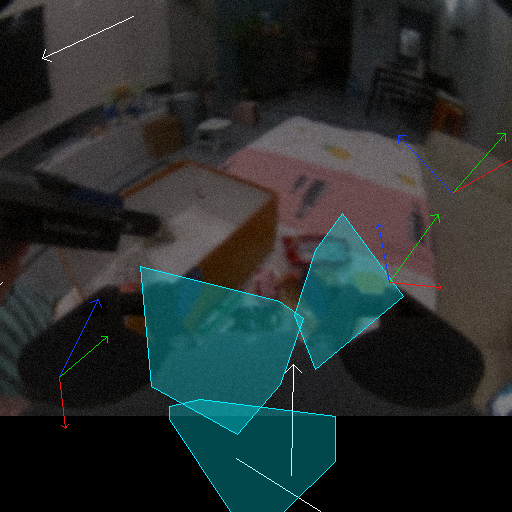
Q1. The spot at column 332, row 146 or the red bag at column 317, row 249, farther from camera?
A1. the spot at column 332, row 146

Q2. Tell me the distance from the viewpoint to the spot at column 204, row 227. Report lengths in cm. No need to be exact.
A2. about 46 cm

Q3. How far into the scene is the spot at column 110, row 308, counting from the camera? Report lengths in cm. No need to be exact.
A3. about 7 cm

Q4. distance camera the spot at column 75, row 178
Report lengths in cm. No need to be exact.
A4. about 121 cm

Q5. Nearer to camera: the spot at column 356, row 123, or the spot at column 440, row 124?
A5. the spot at column 440, row 124

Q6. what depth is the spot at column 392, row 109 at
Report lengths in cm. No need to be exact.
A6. about 327 cm

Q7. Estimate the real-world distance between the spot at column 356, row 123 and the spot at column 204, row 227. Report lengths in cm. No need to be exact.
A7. about 258 cm

